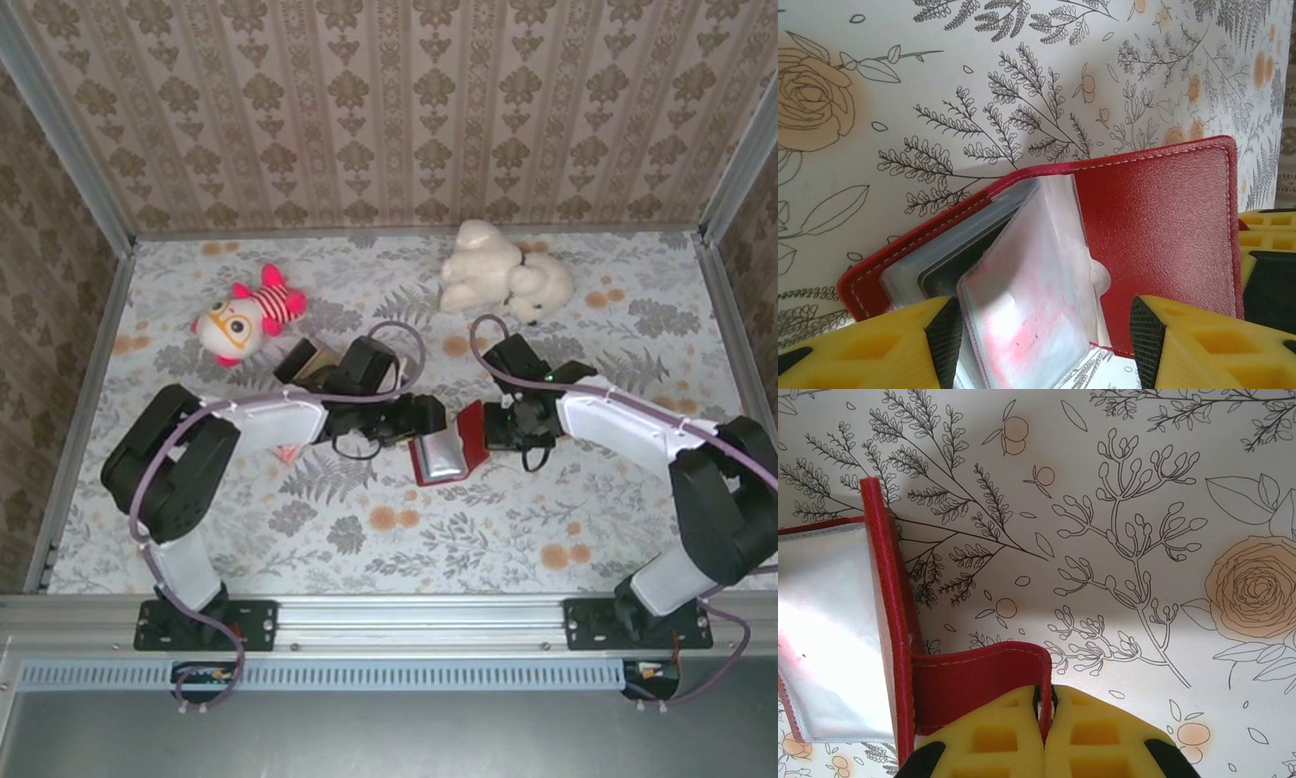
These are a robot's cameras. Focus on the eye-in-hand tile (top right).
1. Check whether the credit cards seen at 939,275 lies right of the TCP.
No.
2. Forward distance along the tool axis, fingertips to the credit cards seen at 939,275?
Something like 7 millimetres.
